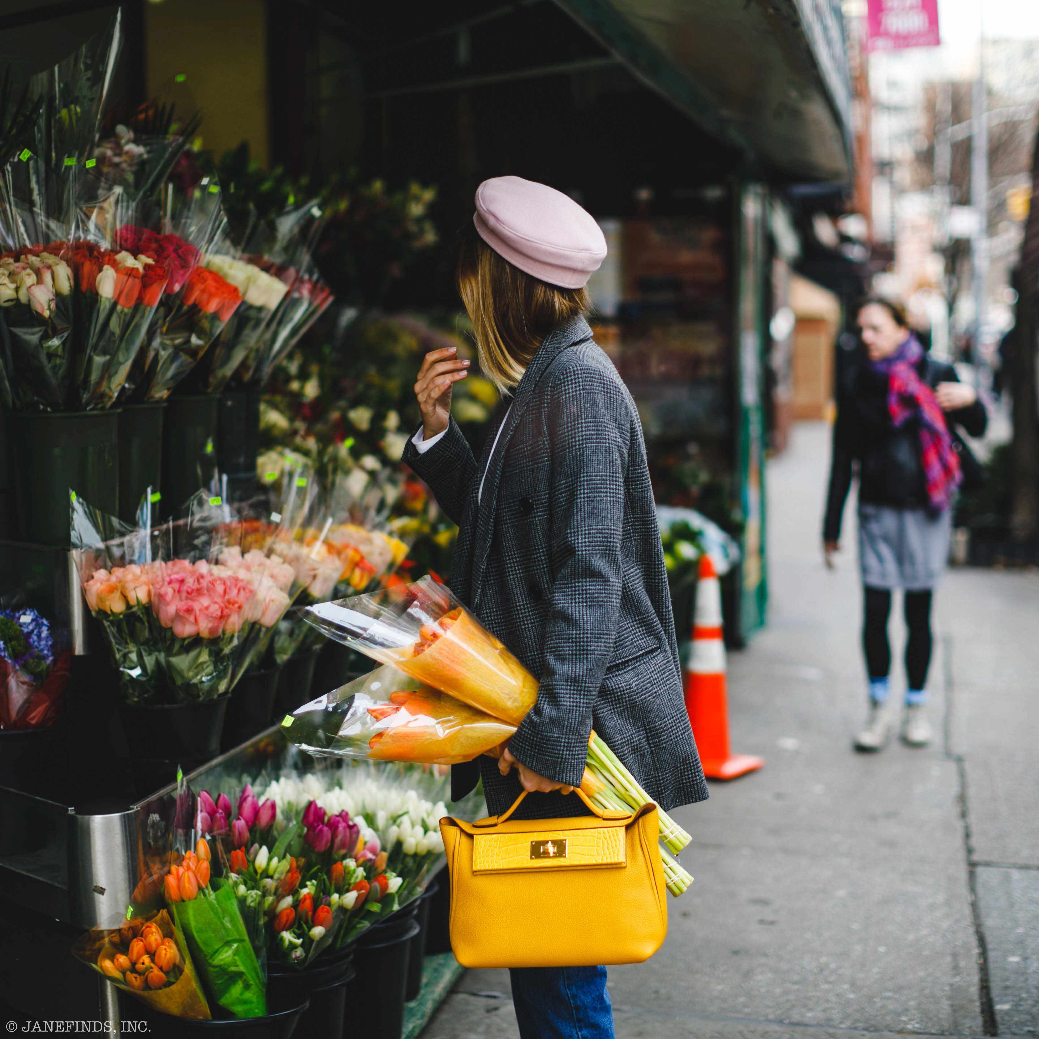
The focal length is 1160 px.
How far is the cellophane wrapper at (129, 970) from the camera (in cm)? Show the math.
Opposite edges: (161, 908), (200, 1019)
Actual size ≈ 23.1 cm
Size in the image = √((200 - 161)² + (1019 - 908)²) = 118 px
Distance from the camera = focal length · actual size / size in the image = 1160 · 23.1 / 118 = 227.1 cm
